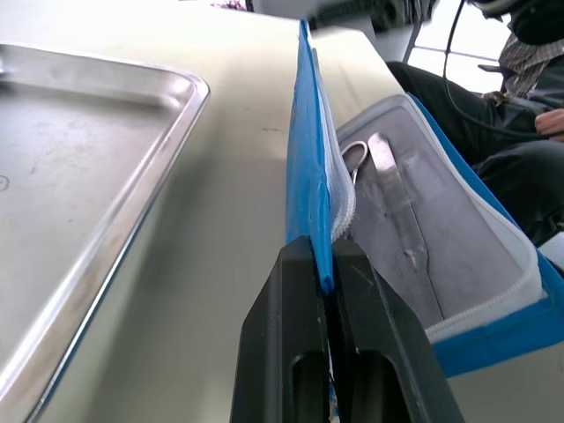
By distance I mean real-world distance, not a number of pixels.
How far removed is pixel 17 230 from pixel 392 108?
0.208 m

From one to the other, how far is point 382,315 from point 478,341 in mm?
63

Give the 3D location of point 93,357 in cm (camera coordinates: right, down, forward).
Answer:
(-6.8, 5.3, 12.4)

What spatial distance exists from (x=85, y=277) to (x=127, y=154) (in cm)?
10.9

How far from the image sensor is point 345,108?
1.090 ft

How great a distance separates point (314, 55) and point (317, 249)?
0.122m

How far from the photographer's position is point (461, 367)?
0.356 ft

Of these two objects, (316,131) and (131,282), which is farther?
(131,282)

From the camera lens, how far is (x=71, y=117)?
25.7 cm

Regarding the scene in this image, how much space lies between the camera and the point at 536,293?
0.102 metres

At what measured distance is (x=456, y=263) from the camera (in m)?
0.128

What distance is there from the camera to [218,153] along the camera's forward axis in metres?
0.241

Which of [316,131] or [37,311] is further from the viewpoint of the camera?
[37,311]

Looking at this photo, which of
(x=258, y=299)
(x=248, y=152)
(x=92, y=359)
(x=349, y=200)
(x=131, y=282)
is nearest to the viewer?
(x=258, y=299)

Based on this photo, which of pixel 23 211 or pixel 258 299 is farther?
pixel 23 211

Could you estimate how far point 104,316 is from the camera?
5.39 inches

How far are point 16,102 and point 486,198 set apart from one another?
0.321 metres

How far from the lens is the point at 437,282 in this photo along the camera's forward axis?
0.130 metres

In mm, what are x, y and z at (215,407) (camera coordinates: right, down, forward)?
(-23, 68, 119)

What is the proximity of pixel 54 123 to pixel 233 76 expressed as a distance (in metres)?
0.174

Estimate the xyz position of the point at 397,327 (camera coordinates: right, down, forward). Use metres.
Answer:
(0.020, 0.021, 0.062)

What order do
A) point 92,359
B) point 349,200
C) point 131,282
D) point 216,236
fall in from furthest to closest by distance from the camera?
point 216,236, point 131,282, point 92,359, point 349,200

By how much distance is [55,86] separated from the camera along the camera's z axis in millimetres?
288
